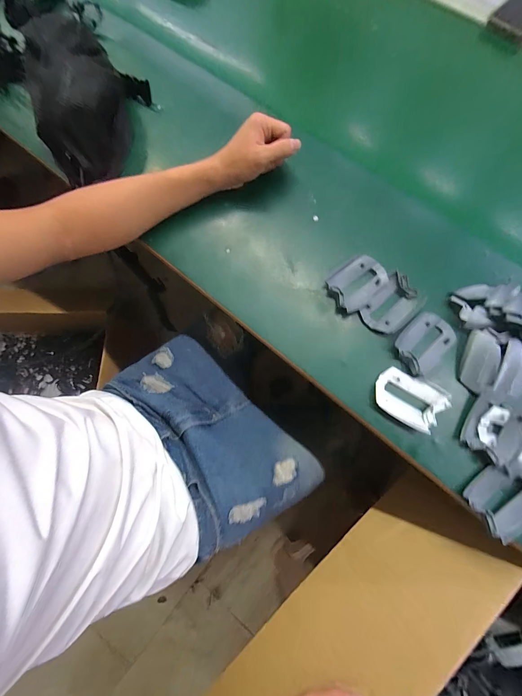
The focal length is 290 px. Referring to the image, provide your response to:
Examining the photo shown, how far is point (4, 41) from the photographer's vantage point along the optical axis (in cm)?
47.7

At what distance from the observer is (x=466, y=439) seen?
13.48 inches

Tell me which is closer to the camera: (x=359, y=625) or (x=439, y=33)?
(x=359, y=625)

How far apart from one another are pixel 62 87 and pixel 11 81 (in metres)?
0.195

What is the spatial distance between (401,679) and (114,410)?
470 mm

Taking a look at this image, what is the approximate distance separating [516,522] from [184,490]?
38.5 cm

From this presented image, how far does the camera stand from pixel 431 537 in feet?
1.324

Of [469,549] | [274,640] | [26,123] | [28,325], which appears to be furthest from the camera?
[28,325]

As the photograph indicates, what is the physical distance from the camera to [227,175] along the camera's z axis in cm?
38.9

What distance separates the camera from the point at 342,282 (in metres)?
0.395

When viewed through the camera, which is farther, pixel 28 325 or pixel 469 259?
pixel 28 325

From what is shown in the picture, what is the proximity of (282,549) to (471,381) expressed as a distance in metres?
0.825

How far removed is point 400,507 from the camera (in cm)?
44.8

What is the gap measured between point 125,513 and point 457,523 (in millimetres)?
434

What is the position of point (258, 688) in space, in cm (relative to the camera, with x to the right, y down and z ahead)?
(-0.4, 45.1, 38.3)

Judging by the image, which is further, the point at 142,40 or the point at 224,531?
the point at 142,40

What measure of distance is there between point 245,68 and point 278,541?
4.097ft

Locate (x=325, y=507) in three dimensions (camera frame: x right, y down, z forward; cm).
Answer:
(20.6, 51.4, 93.1)

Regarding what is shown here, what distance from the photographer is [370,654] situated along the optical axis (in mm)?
357

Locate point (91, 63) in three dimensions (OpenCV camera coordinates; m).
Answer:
(-0.239, -0.401, 0.407)

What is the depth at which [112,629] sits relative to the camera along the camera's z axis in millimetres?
832

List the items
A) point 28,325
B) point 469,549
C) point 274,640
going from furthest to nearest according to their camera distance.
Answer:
point 28,325 > point 274,640 > point 469,549

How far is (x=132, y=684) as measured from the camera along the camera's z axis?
85.9cm
